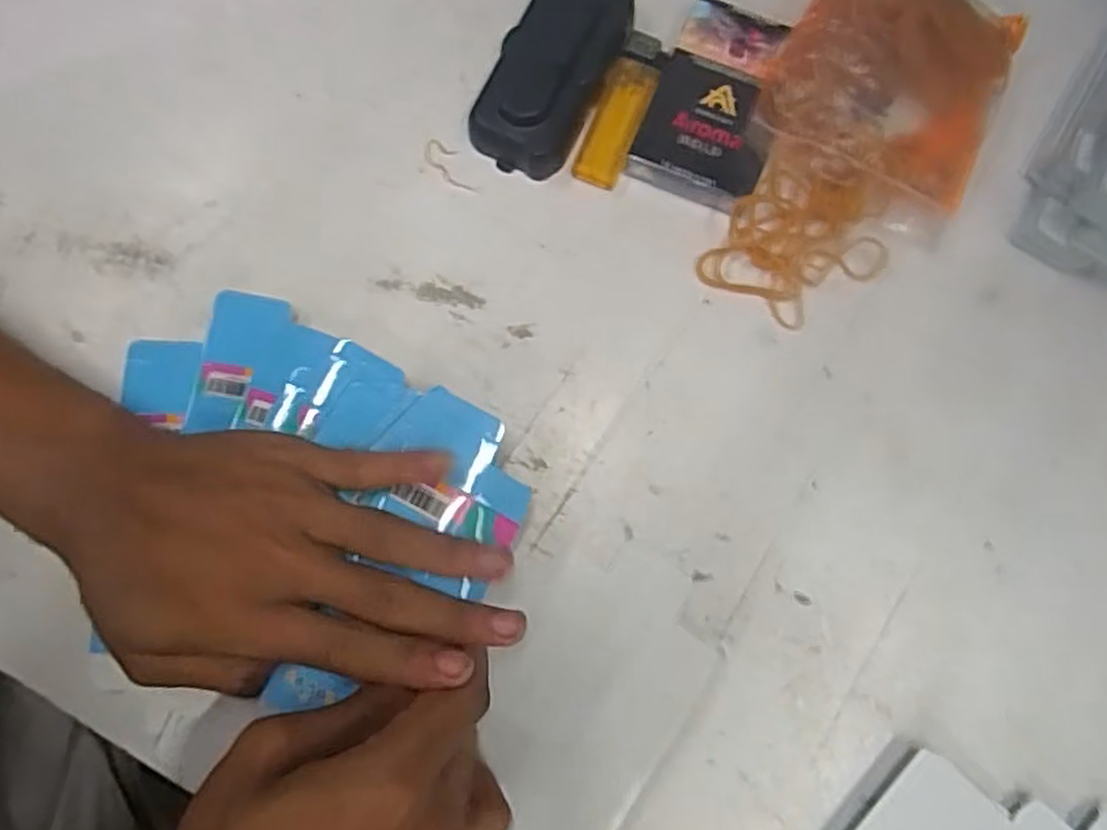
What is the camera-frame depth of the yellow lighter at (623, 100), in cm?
38.6
